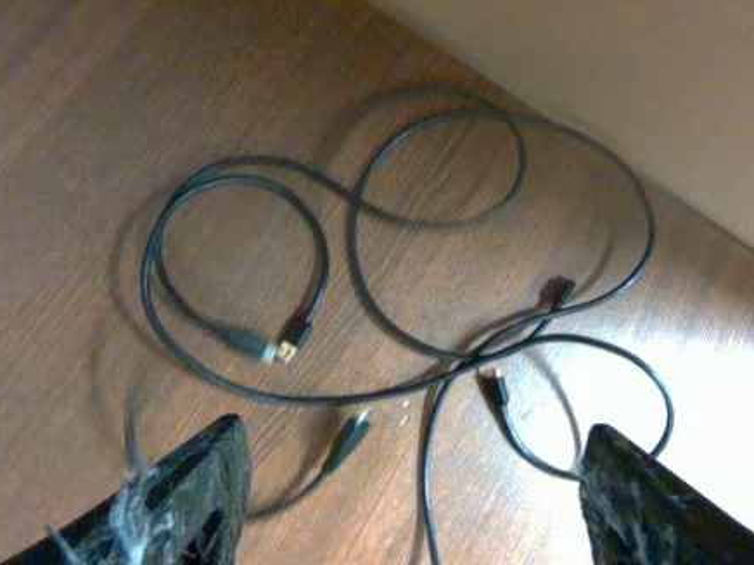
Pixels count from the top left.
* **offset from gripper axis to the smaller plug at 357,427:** left: 4.6 centimeters, down: 21.2 centimeters
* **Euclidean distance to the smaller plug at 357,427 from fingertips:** 32.6 centimeters
